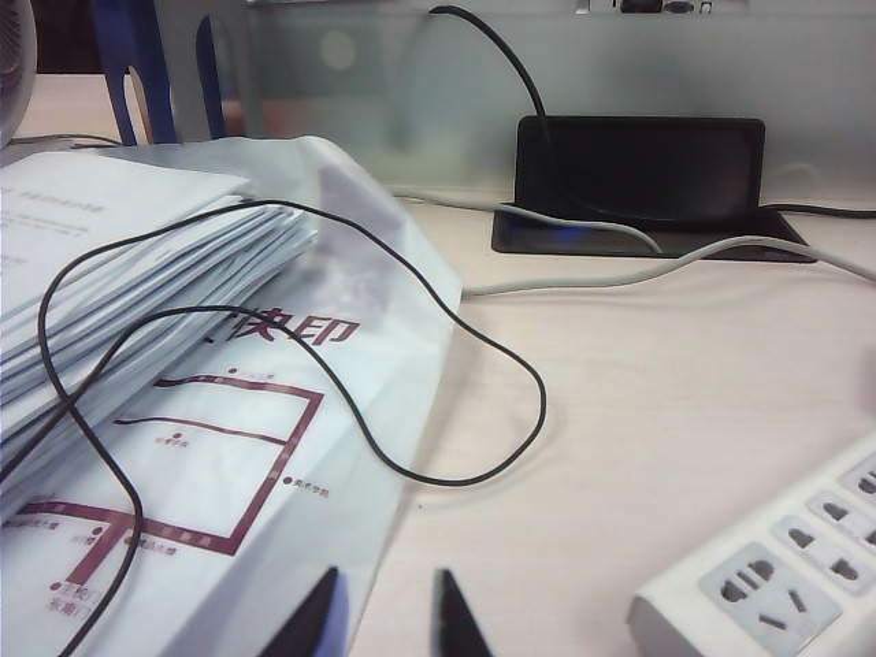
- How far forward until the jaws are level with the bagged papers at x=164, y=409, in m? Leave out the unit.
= 0.184
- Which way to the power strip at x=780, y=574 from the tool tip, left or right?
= right
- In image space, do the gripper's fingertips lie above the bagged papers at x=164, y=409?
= no
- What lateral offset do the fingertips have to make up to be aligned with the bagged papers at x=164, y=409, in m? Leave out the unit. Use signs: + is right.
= -0.133
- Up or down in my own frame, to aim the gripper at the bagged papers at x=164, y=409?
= down
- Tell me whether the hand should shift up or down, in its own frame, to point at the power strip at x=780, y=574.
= down
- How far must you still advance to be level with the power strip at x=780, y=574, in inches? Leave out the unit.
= 3.4
